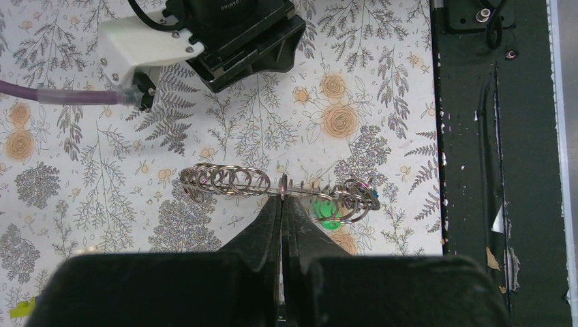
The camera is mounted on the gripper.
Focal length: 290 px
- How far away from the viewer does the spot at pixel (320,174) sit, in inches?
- Somewhere near 13.3 inches.
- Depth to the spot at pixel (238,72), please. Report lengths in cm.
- It's about 23.8 centimeters away.
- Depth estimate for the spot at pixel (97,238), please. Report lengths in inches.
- 14.2 inches from the camera.
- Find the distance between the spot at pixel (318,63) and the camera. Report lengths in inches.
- I'd say 13.7 inches.
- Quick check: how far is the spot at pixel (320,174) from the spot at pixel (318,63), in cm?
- roughly 13.1 centimeters
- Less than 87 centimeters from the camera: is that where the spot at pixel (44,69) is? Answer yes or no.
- Yes
